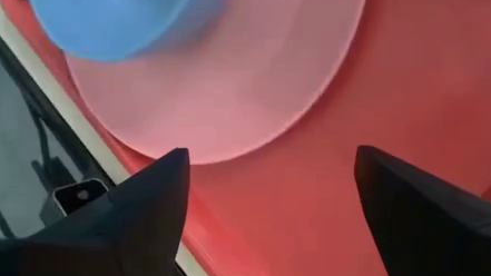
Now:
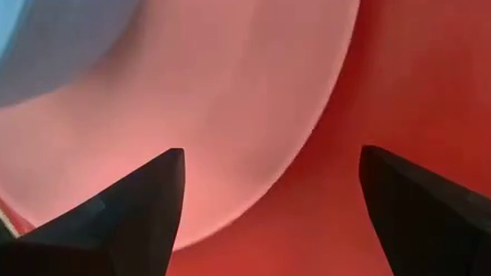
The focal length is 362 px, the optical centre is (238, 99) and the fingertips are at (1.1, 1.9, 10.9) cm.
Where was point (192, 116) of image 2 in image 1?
[239, 84]
